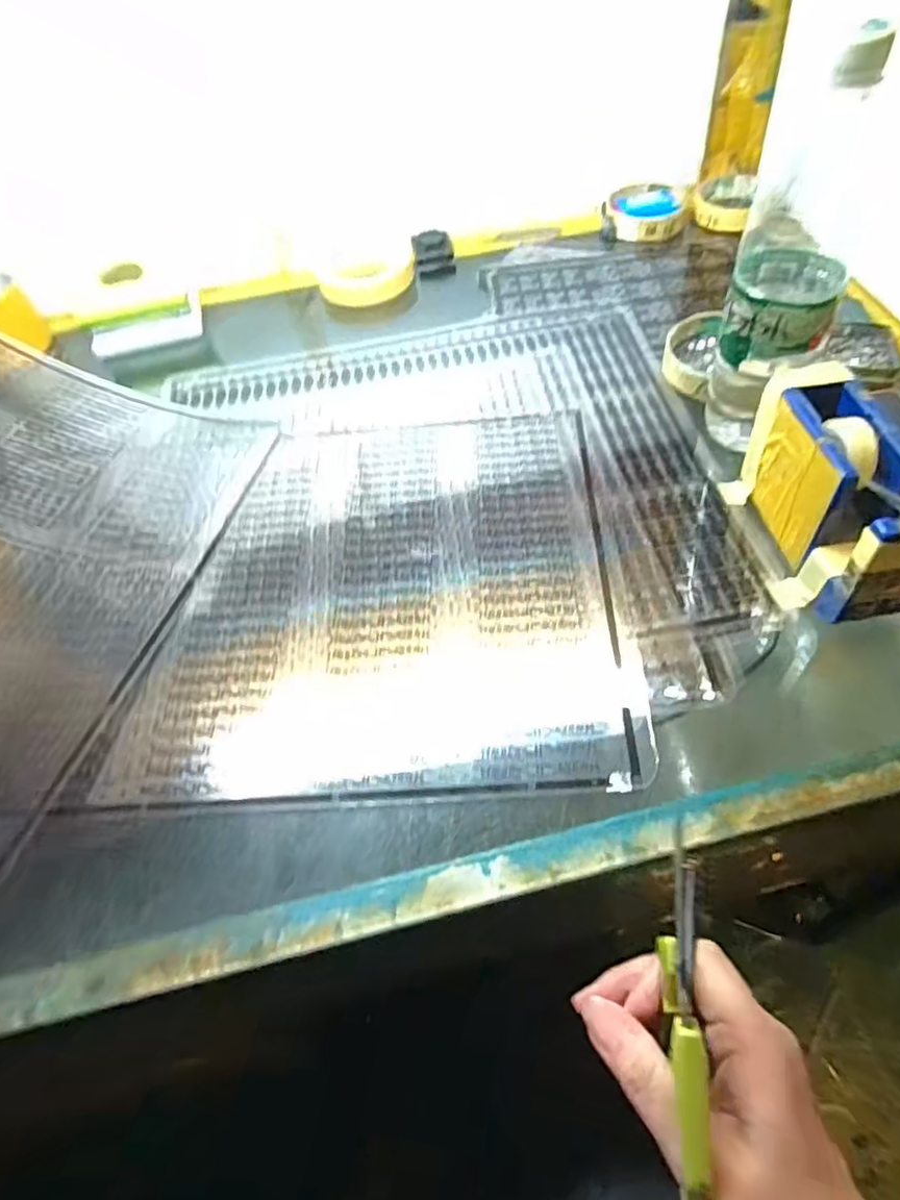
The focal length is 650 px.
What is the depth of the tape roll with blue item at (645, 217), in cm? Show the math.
Edges: (603, 214), (686, 214)
Real size: about 8.7 cm
Size in pixels = 686 - 603 = 83 px
Distance from the camera = focal length * real size / size in pixels = 650 * 8.7 / 83 = 68.1 cm
